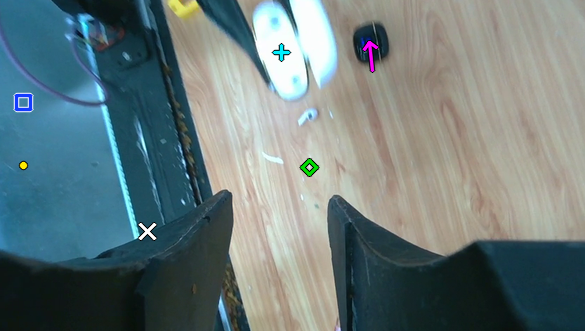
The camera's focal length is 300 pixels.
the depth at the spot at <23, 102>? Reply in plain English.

22 inches or so.

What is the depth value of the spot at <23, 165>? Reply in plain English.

Somewhere near 22 inches.

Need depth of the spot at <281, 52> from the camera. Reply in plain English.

6 inches, roughly.

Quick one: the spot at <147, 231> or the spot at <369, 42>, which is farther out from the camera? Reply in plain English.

The spot at <147, 231> lies farther out.

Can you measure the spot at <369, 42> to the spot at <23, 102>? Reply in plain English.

Best guess: 25 inches.

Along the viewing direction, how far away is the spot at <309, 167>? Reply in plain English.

I'd estimate 17 inches.

